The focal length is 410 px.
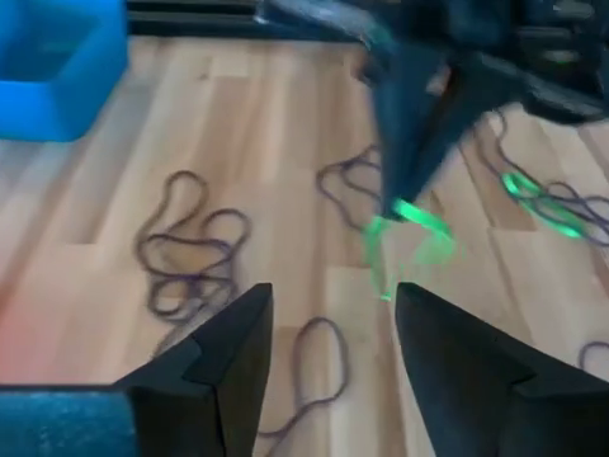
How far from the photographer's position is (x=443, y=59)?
0.563 ft

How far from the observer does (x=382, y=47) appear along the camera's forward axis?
0.174 m

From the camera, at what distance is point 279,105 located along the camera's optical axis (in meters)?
0.435

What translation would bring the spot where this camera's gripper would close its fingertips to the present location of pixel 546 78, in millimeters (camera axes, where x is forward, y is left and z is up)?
(75, -99, 87)

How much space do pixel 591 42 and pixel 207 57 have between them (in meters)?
0.481

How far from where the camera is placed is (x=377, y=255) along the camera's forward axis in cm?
31.7

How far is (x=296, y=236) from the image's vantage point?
12.84 inches

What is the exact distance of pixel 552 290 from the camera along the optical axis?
303 millimetres

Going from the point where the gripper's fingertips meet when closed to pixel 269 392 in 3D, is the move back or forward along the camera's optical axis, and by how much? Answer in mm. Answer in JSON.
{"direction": "forward", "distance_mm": 140}

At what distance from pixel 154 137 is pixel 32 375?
0.762ft

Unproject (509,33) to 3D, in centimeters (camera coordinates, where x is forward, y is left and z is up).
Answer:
(17.8, -8.9, 8.5)

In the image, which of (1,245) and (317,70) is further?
(317,70)

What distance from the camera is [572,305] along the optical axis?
29.5 cm

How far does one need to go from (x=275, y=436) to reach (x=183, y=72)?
1.308ft

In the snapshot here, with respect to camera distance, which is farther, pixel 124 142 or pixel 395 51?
pixel 124 142

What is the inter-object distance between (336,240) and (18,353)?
9.06 inches

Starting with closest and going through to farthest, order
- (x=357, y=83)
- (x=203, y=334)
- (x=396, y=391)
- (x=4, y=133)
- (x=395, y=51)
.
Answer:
1. (x=203, y=334)
2. (x=395, y=51)
3. (x=396, y=391)
4. (x=4, y=133)
5. (x=357, y=83)

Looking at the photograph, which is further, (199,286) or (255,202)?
(255,202)

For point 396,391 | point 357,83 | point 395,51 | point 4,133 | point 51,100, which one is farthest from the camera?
point 357,83

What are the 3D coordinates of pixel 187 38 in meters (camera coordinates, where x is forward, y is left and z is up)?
(0.518, 0.149, 0.240)

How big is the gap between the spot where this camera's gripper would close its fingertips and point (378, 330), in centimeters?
18.1

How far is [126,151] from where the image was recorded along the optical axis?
382 mm

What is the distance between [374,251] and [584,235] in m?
0.177

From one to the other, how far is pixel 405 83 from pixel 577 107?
0.095 meters

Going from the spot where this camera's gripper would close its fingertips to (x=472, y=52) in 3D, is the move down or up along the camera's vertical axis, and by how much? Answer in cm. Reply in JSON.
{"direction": "up", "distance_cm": 9.6}

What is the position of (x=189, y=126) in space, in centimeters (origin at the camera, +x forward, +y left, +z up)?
(40.9, 11.5, 10.2)

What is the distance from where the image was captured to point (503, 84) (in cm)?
17.6
